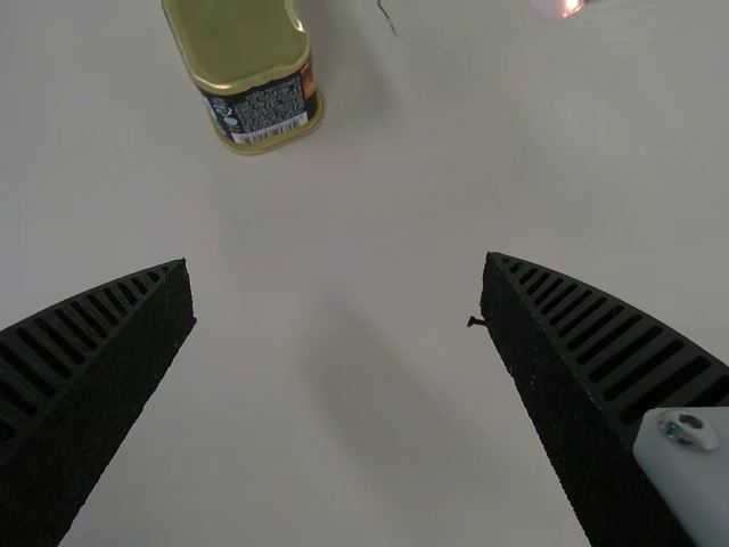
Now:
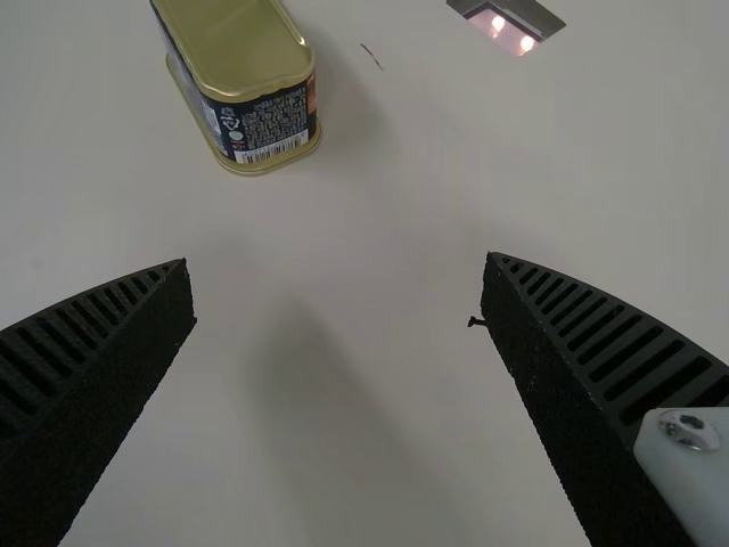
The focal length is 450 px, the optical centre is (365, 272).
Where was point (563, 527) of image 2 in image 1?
[504, 514]
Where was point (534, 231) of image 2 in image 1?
[530, 230]
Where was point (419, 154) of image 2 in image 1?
[423, 138]
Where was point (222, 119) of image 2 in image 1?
[215, 106]
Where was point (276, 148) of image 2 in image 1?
[273, 130]
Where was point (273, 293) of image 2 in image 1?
[264, 277]
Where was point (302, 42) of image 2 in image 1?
[299, 28]
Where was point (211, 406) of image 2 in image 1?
[203, 377]
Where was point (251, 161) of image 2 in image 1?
[248, 142]
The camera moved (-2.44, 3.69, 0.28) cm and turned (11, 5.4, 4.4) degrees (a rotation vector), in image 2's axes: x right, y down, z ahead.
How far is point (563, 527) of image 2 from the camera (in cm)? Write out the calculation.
Same point in image 1: (504, 514)
Lens distortion: small
With the camera's turn undone = (504, 514) rotated by (-11, -5.4, -4.4) degrees = (497, 619)
Parallax in y = 619 − 527 = 92 px
Pixels from centre = 619 − 272 = 347 px
Depth = (focal length × move down − pixels from centre × move ahead) / parallax = (450 × 3.69 − 347 × 0.28) / 92 = (1660.5 − 97.16) / 92 = 1563.34 / 92 = 17.0 cm
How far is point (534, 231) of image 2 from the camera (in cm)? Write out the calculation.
Same point in image 1: (530, 230)
Lens distortion: small
With the camera's turn undone = (530, 230) rotated by (-11, -5.4, -4.4) degrees = (483, 306)
Parallax in y = 306 − 231 = 75 px
Pixels from centre = 306 − 272 = 34 px
Depth = (focal length × move down − pixels from centre × move ahead) / parallax = (450 × 3.69 − 34 × 0.28) / 75 = (1660.5 − 9.52) / 75 = 1650.98 / 75 = 22.0 cm
